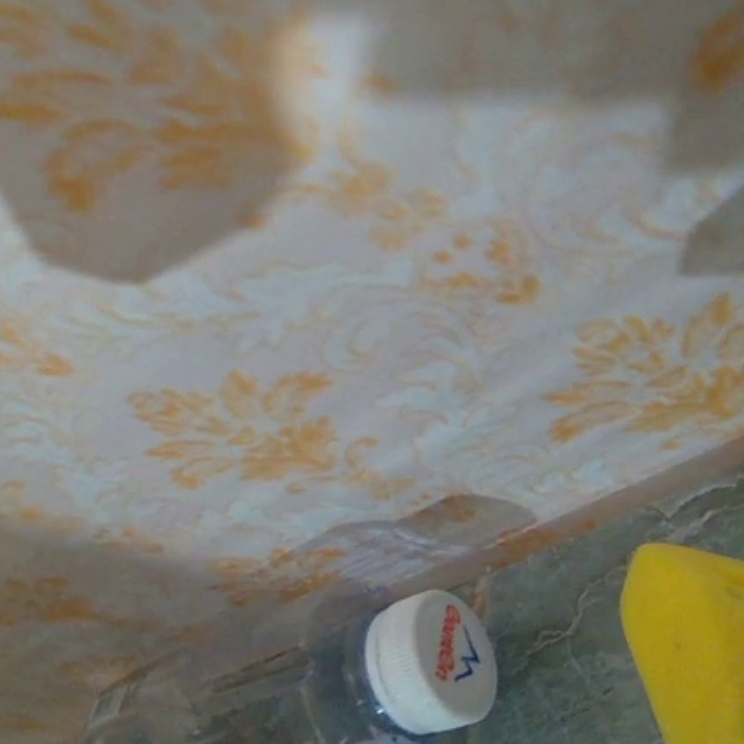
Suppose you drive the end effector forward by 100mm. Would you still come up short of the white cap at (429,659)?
nope
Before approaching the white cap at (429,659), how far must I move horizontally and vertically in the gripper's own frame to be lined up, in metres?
The gripper should go 0.035m right and 0.073m down.
